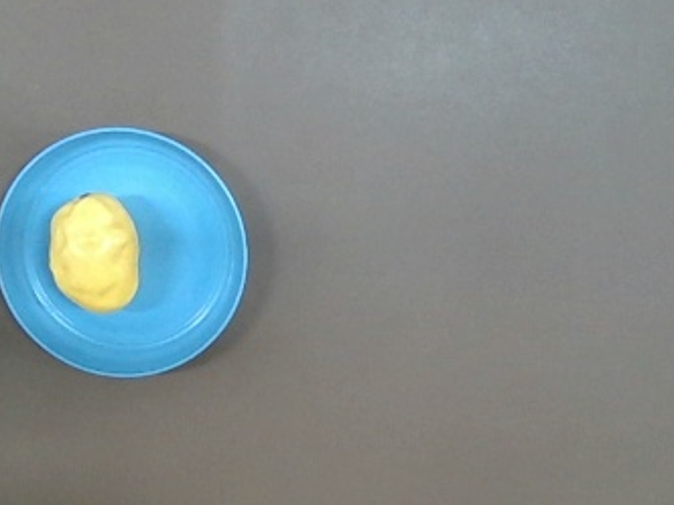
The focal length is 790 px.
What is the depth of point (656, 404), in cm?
65.7
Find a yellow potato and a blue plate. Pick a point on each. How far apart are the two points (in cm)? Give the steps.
Yellow potato: pixel (92, 232), depth ≈ 57.6 cm
Blue plate: pixel (185, 213), depth ≈ 62.0 cm
Difference across the image ≈ 6.4 cm
Depth difference = 62.0 - 57.6 = 4.4 cm
Distance = √(difference across the image² + depth difference²) = √(6.4² + 4.4²) = 7.8 cm
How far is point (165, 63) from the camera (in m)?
0.608
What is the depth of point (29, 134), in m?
0.618
